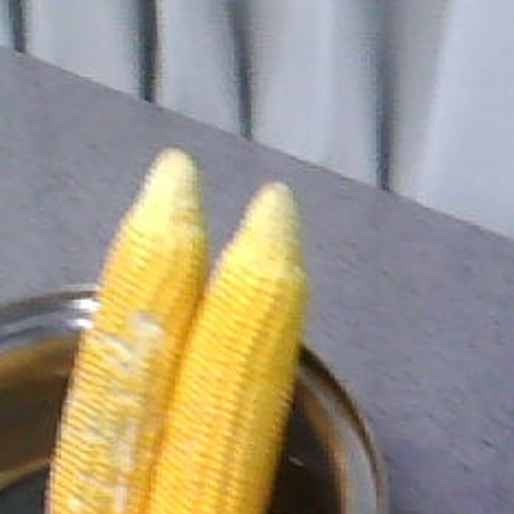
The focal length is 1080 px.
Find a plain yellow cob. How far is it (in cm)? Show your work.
Pixel: (226, 418)
Edges: (177, 382), (288, 409)
Size in pixels = sqrt((288 - 177)^2 + (409 - 382)^2) = 114 px
Physical size: about 4.7 cm
Distance = focal length * physical size / size in pixels = 1080 * 4.7 / 114 = 44.5 cm
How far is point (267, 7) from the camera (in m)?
0.77
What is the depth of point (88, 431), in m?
0.46
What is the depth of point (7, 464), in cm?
51.1
